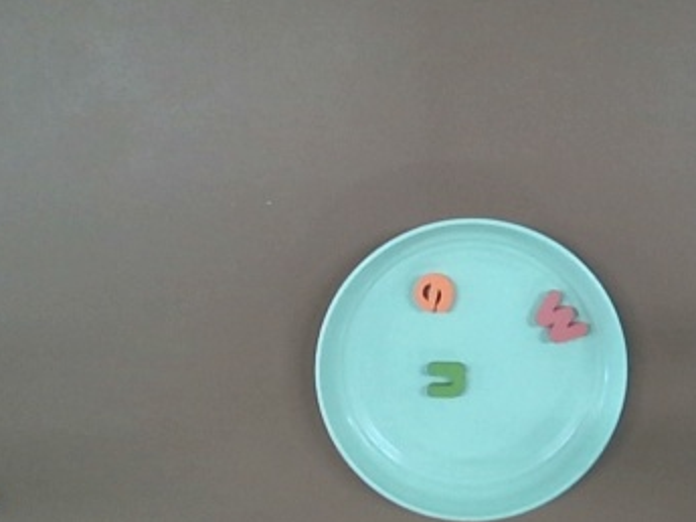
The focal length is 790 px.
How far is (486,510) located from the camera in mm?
506

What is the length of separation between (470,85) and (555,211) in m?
0.10

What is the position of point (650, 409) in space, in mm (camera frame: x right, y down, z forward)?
(202, 100, 501)

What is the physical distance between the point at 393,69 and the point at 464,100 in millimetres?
49

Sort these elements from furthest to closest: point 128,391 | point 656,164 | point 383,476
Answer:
point 128,391, point 383,476, point 656,164

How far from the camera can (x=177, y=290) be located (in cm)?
53.9

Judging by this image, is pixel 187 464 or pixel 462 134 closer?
pixel 462 134

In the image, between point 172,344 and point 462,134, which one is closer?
point 462,134

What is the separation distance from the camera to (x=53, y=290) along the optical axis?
55.1 centimetres

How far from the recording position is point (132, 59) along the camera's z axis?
52.6 centimetres

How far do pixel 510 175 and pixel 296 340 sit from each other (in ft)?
0.59

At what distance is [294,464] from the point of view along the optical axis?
0.54m

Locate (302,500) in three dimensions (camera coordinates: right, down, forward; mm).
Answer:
(-31, 166, 544)

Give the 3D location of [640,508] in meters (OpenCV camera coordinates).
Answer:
(0.199, 0.170, 0.509)

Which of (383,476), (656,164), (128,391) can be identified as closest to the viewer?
(656,164)

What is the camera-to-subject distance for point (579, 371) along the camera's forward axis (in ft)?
1.63

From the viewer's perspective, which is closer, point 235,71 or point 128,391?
point 235,71

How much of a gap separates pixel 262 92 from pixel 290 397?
202 mm

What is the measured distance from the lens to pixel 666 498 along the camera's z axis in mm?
505

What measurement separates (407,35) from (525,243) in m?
0.15

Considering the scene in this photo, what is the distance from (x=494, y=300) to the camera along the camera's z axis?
50.2cm

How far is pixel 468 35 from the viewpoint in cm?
49.3

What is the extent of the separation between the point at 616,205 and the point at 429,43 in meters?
0.16
